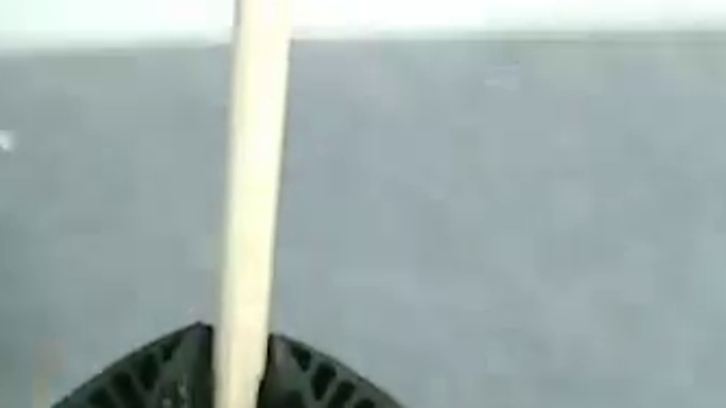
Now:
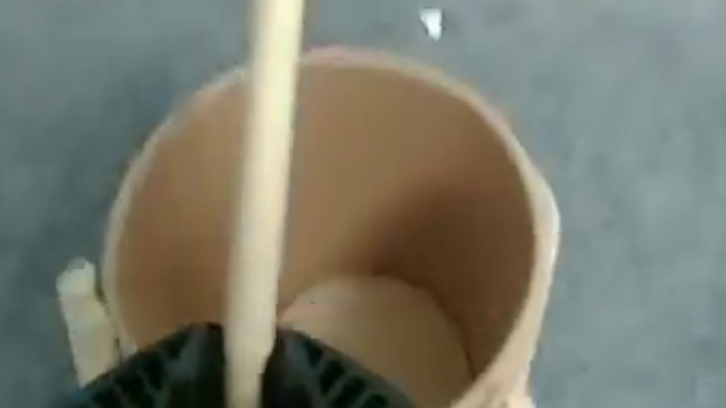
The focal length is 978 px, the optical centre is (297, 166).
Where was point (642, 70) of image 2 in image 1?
[188, 138]
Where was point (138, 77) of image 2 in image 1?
out of view
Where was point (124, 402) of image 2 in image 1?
on the gripper
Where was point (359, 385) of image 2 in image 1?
on the gripper
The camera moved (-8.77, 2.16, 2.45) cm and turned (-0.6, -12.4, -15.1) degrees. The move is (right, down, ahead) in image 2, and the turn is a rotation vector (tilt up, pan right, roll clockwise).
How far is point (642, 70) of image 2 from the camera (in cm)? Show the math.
Same point in image 1: (188, 138)
Lens distortion: small
With the camera's turn undone = (188, 138) rotated by (0.6, 12.4, 15.1) degrees = (410, 128)
Shift in x = 410 - 642 = -232 px
Pixels from centre = 410 - 297 = 113 px
Depth = (focal length * move right - pixels from centre * move ahead) / shift = (978 * (-8.77) - 113 * 2.45) / (-232) = (-8577.06 - 276.85) / (-232) = -8853.91 / (-232) = 38.2 cm
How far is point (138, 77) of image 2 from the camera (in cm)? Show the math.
Same point in image 1: out of view, so can't triangulate
Depth by eye ~ 41.9 cm
